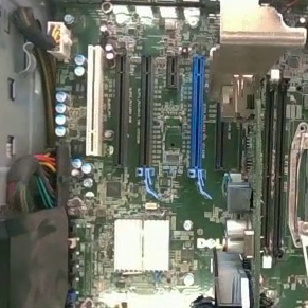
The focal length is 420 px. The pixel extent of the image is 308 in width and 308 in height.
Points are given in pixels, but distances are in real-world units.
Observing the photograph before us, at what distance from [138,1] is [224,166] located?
0.490ft

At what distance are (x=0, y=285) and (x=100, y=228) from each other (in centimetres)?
12.2

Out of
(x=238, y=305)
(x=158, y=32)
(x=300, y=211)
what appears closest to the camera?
(x=238, y=305)

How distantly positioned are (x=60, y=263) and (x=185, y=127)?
0.466 feet

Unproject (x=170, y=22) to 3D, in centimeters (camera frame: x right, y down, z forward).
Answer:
(1.5, -10.6, 34.7)

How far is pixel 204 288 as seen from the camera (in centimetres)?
33.5

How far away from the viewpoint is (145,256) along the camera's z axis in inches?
13.24

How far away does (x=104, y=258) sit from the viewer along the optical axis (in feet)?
1.132

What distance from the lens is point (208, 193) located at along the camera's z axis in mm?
337

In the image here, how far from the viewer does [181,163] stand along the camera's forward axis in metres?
0.341

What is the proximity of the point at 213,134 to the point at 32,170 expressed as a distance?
0.457ft

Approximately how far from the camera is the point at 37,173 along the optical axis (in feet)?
1.005

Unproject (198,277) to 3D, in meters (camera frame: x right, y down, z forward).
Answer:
(0.036, 0.102, 0.335)

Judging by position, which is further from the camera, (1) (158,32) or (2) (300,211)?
(1) (158,32)

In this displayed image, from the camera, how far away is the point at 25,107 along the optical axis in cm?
32.0

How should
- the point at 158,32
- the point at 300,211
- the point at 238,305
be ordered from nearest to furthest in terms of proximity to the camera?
the point at 238,305
the point at 300,211
the point at 158,32

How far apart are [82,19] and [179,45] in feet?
0.265

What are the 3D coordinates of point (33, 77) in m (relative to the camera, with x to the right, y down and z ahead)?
(-0.090, -0.057, 0.336)

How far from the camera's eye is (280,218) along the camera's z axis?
32.9cm

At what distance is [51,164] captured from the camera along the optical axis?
12.78 inches

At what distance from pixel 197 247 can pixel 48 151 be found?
0.451 feet

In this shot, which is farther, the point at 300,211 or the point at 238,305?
the point at 300,211
